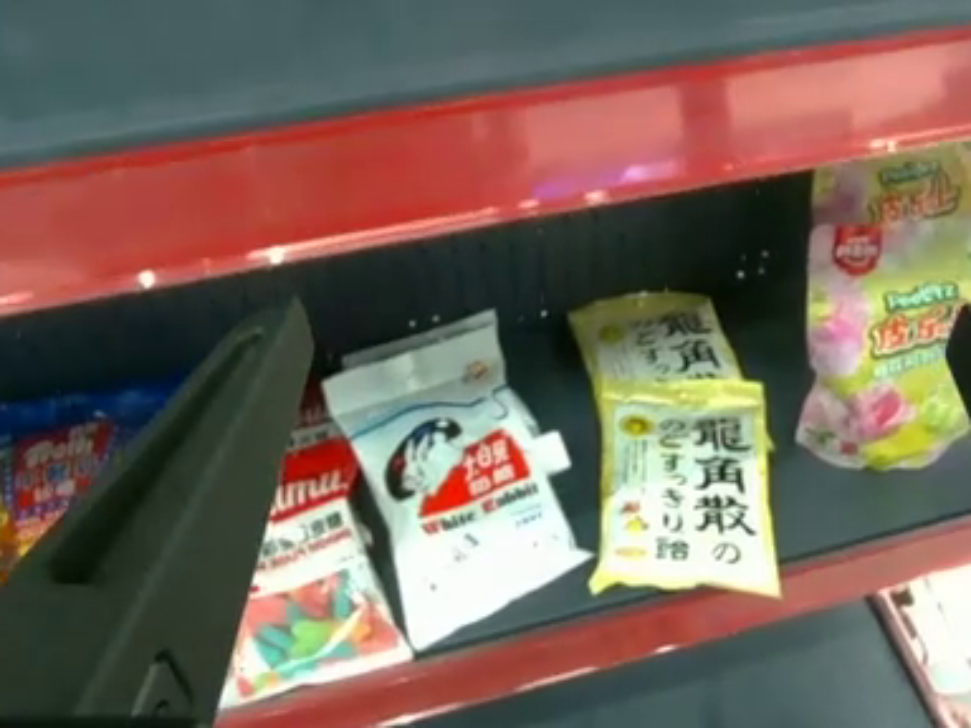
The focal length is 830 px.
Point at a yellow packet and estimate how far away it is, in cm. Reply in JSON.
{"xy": [689, 532], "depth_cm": 59.3}
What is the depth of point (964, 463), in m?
0.66
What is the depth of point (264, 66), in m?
0.27
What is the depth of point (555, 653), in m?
0.58
